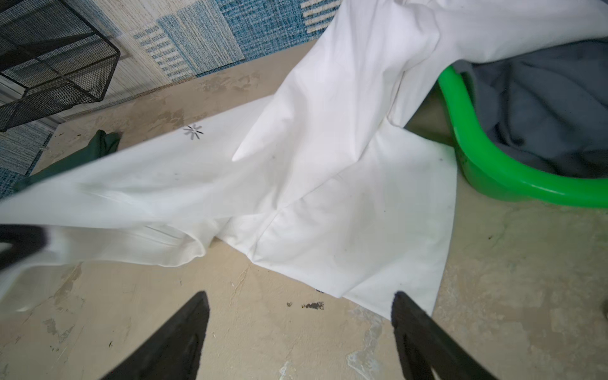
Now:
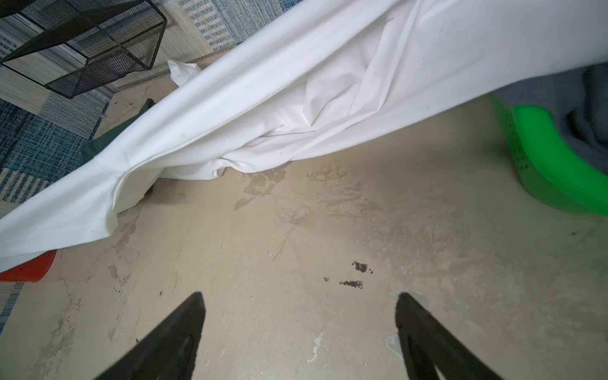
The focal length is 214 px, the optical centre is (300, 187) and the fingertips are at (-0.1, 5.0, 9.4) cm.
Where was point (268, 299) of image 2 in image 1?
[231, 333]
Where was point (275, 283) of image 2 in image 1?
[239, 315]
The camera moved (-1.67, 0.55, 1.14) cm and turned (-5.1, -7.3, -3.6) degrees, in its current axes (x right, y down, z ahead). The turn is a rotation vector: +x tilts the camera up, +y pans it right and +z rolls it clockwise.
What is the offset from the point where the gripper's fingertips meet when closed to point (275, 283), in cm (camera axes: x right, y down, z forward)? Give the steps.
Same point in image 1: (239, 315)
Lens distortion: small
With the camera's turn undone = (239, 315) rotated by (5.1, 7.3, 3.6) degrees = (263, 284)
Shift in x = 263 - 275 = -12 px
Pixels from centre = 263 - 300 = -37 px
Depth = (focal length * move right - pixels from centre * move ahead) / shift = (214 * (-1.67) - (-37) * 1.14) / (-12) = (-357.38 - (-42.18)) / (-12) = -315.2 / (-12) = 26.3 cm
Right of the camera ≈ -3.0 cm
Down from the camera ≈ 11.0 cm
Offset = (right, down, depth) - fingertips = (-3.0, 11.0, 26.3) - (-0.1, 5.0, 9.4) = (-2.9, 6.0, 16.9) cm
If I closed now, would that point be between the fingertips? no
